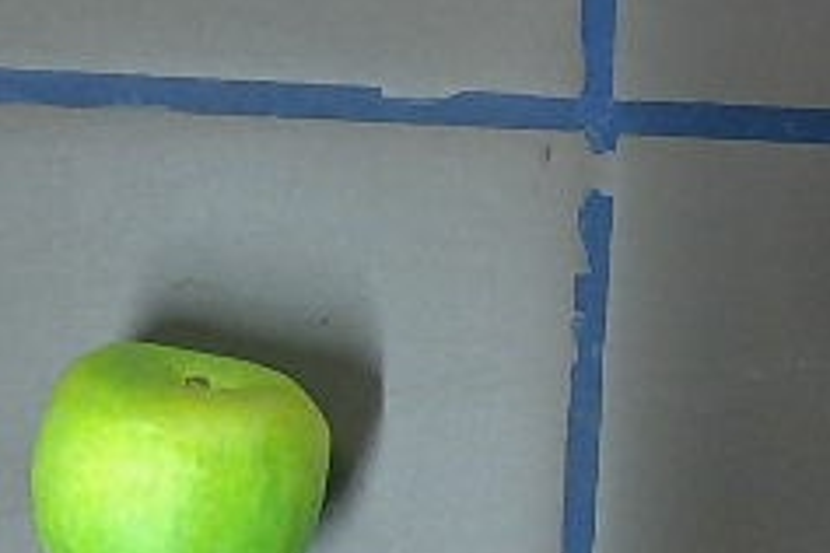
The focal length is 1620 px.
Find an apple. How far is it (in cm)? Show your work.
Pixel: (180, 474)
Endpoints: (32, 460), (317, 517)
Size in pixels = √((317 − 32)² + (517 − 460)²) = 291 px
Physical size ≈ 7.6 cm
Depth = focal length × physical size / size in pixels = 1620 × 7.6 / 291 = 42.3 cm
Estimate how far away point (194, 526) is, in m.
0.420
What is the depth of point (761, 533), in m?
0.494
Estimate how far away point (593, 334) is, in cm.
48.2
